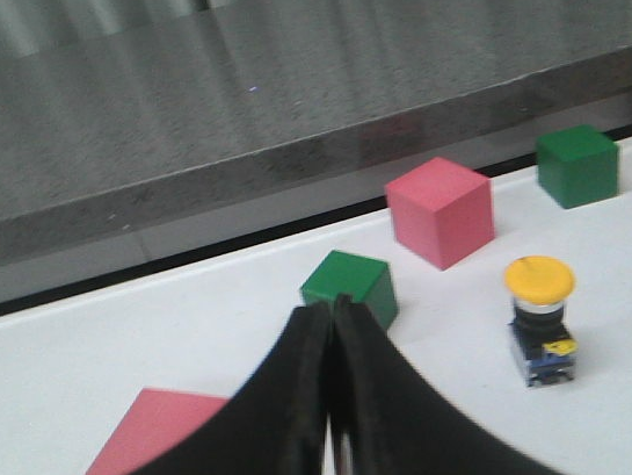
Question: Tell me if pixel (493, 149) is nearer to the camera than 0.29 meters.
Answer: no

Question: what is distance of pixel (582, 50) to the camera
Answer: ~0.504 meters

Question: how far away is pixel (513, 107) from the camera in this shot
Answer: ~0.503 meters

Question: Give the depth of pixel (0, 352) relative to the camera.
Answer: ~0.499 meters

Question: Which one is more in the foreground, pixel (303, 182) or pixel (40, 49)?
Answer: pixel (303, 182)

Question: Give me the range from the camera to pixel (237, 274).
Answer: ~0.511 meters

